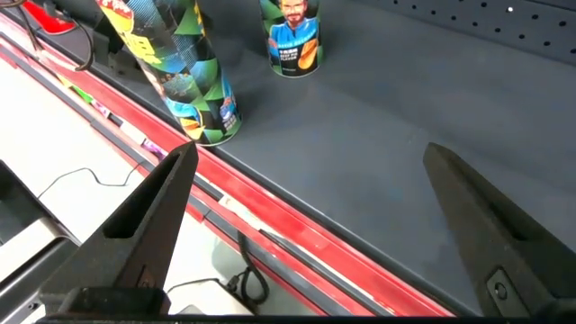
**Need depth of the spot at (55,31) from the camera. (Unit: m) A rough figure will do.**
approximately 0.46 m

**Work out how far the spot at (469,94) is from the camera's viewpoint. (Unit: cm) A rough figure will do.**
approximately 30 cm

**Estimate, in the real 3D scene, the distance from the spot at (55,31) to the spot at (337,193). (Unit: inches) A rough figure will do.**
approximately 20 in

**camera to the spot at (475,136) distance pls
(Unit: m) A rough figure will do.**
approximately 0.28 m

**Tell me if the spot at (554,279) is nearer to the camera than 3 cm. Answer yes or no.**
no

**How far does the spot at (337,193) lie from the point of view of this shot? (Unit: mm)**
approximately 265 mm

